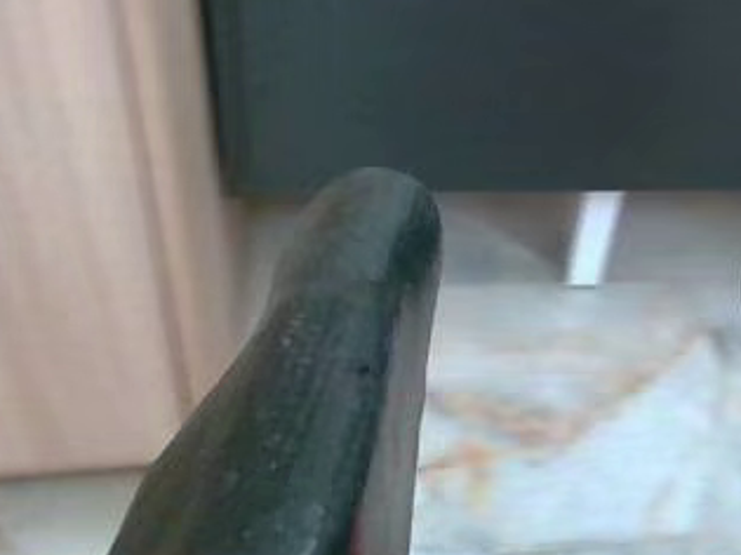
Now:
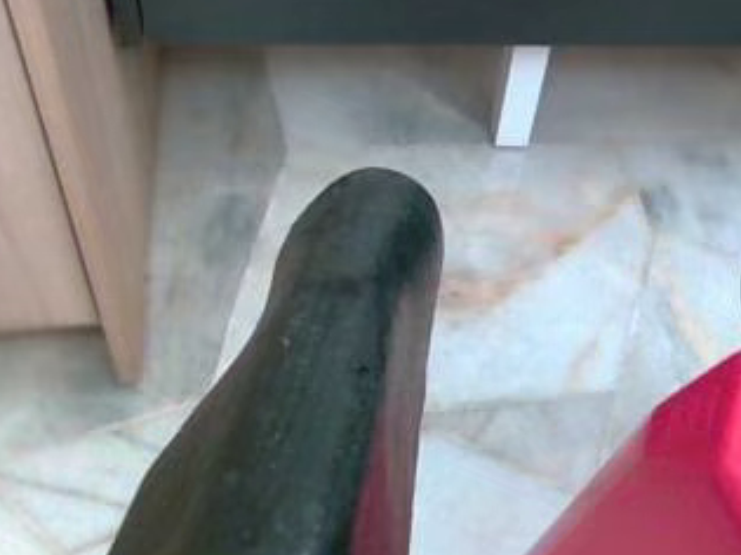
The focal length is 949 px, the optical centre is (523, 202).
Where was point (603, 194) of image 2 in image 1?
[675, 332]
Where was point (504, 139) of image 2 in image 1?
[577, 279]
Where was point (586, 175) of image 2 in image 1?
[658, 313]
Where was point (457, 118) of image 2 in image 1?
[531, 258]
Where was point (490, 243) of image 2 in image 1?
[565, 382]
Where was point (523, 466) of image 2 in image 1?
out of view
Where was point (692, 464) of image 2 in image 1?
out of view
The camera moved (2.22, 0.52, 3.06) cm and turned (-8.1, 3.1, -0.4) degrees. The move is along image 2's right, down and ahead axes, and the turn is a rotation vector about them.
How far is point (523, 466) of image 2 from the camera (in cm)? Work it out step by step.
In image 1: out of view, so can't triangulate
Depth by eye: about 79.3 cm
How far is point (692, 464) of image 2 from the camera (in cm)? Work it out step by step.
In image 1: out of view, so can't triangulate
Depth by eye: about 33.1 cm
